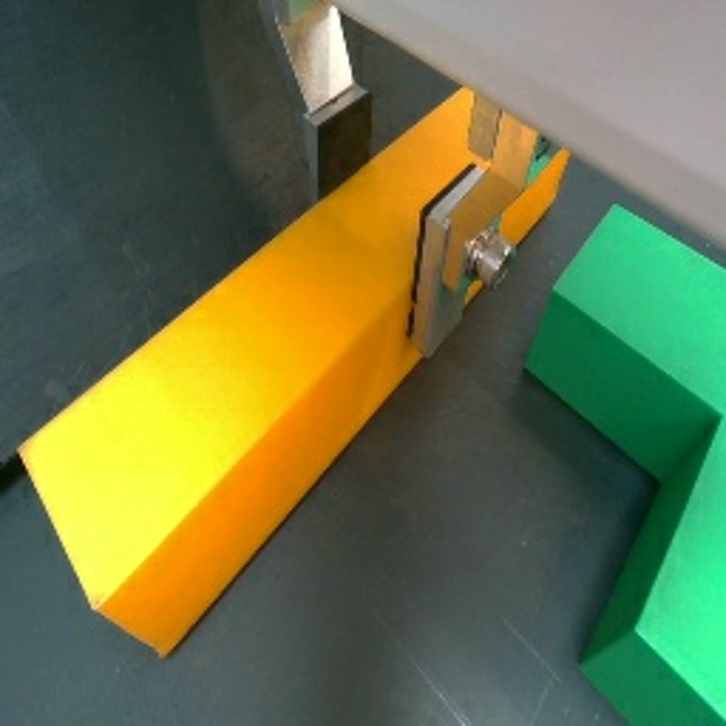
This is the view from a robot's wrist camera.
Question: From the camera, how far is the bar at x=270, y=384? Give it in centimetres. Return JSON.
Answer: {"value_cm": 10.5}

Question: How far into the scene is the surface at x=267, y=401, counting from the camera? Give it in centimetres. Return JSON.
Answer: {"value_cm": 10.3}

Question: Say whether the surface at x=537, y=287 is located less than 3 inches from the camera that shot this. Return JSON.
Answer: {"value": false}

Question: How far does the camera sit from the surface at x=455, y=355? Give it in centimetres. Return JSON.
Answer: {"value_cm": 16.2}

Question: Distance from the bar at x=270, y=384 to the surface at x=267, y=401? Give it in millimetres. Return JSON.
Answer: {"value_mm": 4}

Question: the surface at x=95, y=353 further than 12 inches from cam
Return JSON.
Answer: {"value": false}

